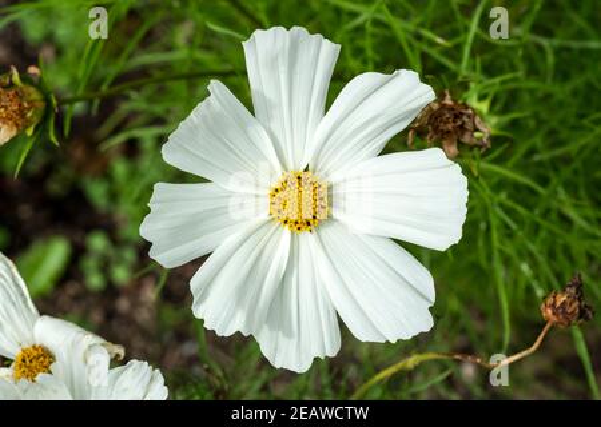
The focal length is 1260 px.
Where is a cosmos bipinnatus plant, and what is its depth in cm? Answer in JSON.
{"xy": [306, 203], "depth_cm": 29.1}
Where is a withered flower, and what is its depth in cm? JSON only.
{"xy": [450, 126], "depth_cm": 29.0}
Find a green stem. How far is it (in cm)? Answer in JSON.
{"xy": [143, 83], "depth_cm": 31.2}
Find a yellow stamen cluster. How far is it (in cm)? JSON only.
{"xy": [298, 200], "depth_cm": 29.1}
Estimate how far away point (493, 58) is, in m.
0.390
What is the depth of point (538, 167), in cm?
40.2
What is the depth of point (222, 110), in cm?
28.0
